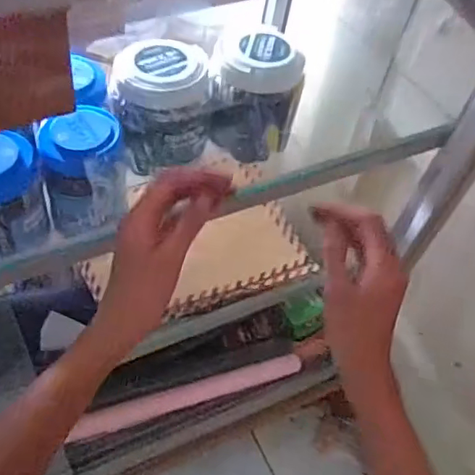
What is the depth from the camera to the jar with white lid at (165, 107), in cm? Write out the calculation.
Opposite edges: (152, 39), (152, 174)
Physical size across the view: about 18.0 cm
Apparent size = 174 - 39 = 135 px
Focal length: about 530 px
Depth = focal length * physical size / apparent size = 530 * 18.0 / 135 = 70.7 cm
